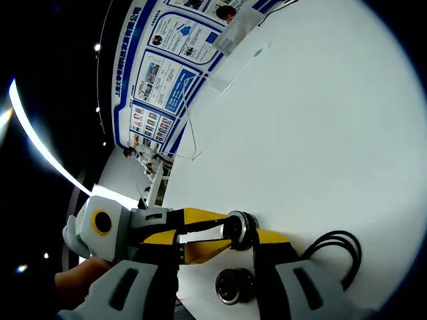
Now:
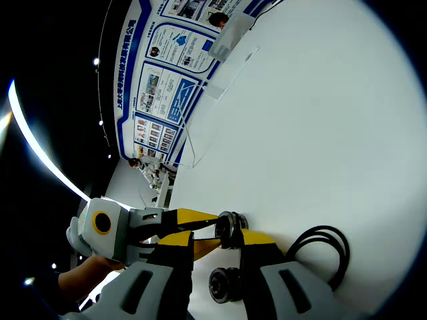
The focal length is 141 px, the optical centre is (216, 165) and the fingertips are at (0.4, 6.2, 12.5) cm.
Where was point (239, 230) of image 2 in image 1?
[254, 229]
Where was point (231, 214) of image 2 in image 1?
[242, 214]
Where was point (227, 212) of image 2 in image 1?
[238, 211]
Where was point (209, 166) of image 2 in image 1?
[212, 161]
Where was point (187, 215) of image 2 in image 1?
[195, 214]
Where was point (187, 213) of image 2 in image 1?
[194, 212]
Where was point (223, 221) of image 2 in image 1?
[233, 221]
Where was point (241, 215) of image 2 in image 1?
[252, 215]
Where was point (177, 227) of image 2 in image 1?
[183, 228]
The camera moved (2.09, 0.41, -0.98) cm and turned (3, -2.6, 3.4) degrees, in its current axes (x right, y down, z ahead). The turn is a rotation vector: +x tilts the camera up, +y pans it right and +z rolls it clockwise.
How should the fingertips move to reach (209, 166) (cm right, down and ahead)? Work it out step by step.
Match in image 1: (212, 161)
Lens distortion: small
Without the rotation = (212, 161) rotated by (-3, 2.6, -3.4) degrees = (218, 168)
Parallax in x = 218 − 209 = 9 px, too small to triangulate
Depth by eye ≈ 31.4 cm
Right of the camera = (x − centre x) × depth / focal length = (209 − 216) × 31.4 / 141 = -1.6 cm
Down from the camera = (y − centre y) × depth / focal length = (166 − 165) × 31.4 / 141 = 0.2 cm
From the fingertips = (right, down, depth) − fingertips = (-1.6, 0.2, 31.4) − (0.4, 6.2, 12.5) = (-2.0, -6.0, 18.9) cm
Between the fingers? no
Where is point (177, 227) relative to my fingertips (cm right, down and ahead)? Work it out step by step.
Match in image 1: (183, 228)
Lens distortion: too large to triangulate
Depth by eye ≈ 14.6 cm
Right of the camera ≈ -4.5 cm
Down from the camera ≈ 7.2 cm
From the fingertips = (right, down, depth) − fingertips = (-4.5, 7.2, 14.6) − (0.4, 6.2, 12.5) = (-4.9, 1.0, 2.1) cm
Between the fingers? no
